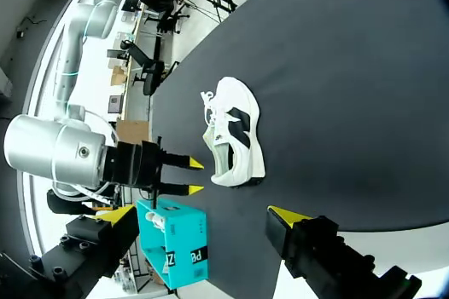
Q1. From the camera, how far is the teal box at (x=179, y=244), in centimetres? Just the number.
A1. 51.6

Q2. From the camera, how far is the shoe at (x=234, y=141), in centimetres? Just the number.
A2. 38.5

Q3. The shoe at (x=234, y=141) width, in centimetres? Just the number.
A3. 12.9

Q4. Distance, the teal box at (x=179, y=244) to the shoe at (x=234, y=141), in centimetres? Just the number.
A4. 38.5

